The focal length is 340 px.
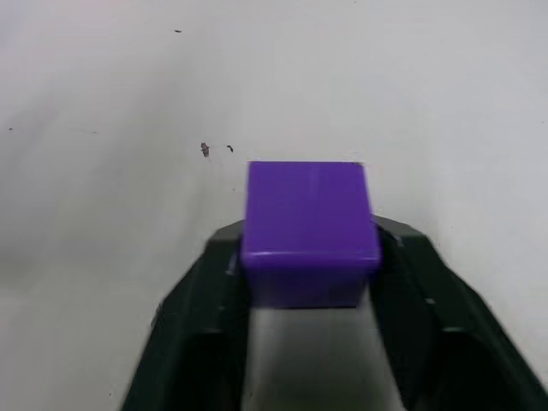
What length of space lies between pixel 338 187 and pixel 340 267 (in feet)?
0.064

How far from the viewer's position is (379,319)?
0.262ft

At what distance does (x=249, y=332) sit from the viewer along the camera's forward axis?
83 mm

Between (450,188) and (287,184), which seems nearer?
(287,184)

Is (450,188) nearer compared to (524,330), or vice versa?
(524,330)

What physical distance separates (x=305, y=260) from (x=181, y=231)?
0.049 meters

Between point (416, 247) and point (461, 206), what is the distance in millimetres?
47

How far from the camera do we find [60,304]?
3.56 inches

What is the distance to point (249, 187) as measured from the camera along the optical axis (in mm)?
80

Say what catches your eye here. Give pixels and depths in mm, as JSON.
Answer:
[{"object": "purple block", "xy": [307, 225], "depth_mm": 74}]

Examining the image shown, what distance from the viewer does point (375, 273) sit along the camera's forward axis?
7.4cm

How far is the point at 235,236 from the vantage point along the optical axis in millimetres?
79

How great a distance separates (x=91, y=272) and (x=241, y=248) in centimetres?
5.1

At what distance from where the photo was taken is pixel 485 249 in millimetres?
98

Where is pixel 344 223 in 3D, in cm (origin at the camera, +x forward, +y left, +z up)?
(7.5, -1.5, -0.5)

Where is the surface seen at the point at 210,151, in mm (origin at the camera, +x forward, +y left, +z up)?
(126, 24, 19)

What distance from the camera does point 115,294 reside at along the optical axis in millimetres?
92
